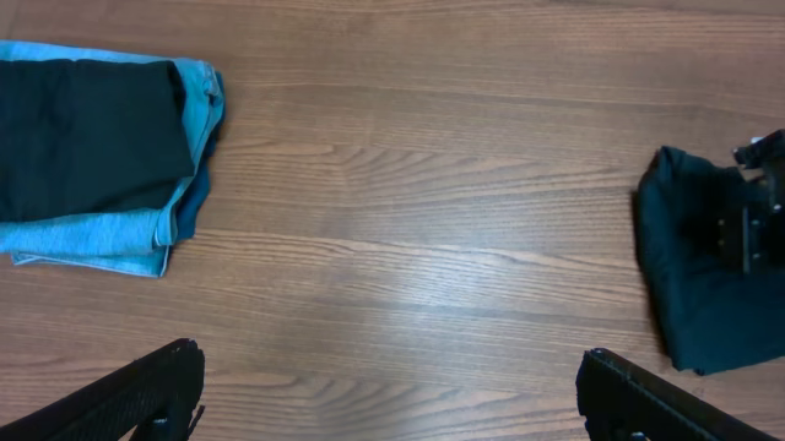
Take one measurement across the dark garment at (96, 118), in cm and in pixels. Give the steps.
True size ≈ 15.6 cm
Endpoints: (96, 61), (96, 212)
Size in the image = 212 - 61 = 151 px
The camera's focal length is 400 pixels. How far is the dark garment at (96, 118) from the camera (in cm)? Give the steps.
Distance from the camera = focal length × true size / size in the image = 400 × 15.6 / 151 = 41.3 cm
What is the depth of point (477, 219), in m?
0.498
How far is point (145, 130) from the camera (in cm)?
39.7
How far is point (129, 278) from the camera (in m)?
0.478
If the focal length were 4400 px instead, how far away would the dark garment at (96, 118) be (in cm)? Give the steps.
Distance from the camera = focal length × true size / size in the image = 4400 × 15.6 / 151 = 454.6 cm
